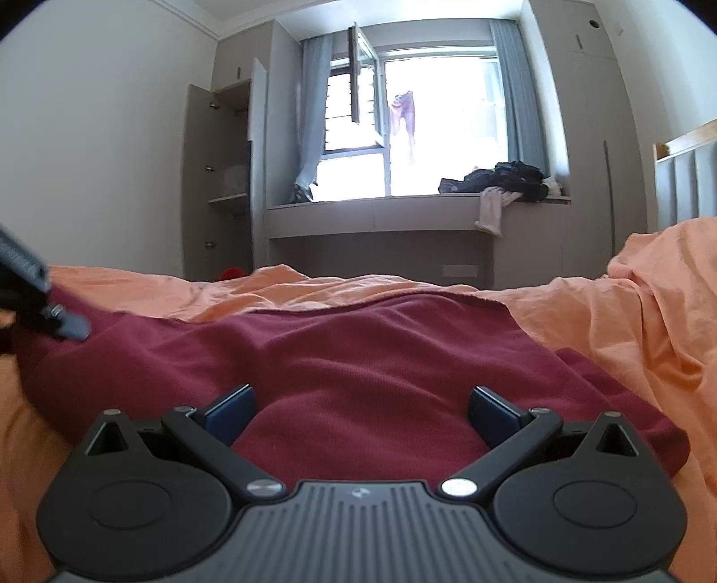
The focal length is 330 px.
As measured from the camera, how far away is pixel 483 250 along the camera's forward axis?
7.055 ft

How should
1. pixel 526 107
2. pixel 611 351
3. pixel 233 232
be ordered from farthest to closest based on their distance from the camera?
pixel 233 232 > pixel 526 107 > pixel 611 351

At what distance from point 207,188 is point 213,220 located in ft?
0.803

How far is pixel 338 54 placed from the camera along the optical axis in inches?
85.39

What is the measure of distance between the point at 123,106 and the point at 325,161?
5.410 ft

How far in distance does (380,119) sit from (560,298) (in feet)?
7.937

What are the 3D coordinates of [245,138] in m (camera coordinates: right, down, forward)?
(-0.971, -1.443, 2.367)

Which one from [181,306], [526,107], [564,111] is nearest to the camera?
[181,306]

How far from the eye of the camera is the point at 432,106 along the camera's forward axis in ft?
7.825

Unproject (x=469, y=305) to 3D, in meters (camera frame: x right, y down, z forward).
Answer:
(0.096, -0.006, 0.290)

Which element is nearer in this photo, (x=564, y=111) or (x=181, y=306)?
(x=181, y=306)

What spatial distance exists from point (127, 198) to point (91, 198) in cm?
25.2

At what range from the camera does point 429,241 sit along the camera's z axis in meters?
2.269

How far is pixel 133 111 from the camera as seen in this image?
1.355 m

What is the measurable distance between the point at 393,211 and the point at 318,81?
1362 millimetres

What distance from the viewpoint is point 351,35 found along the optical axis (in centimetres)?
170.8

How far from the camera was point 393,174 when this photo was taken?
2.432 m

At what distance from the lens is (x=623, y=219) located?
1429mm

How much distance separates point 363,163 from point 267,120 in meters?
0.865

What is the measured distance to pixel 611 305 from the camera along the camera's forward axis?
11.82 inches

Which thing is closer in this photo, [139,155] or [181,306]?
[181,306]

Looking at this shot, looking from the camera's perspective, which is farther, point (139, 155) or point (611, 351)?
point (139, 155)

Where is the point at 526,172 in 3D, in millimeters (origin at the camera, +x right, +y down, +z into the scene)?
(933, -796, 1606)
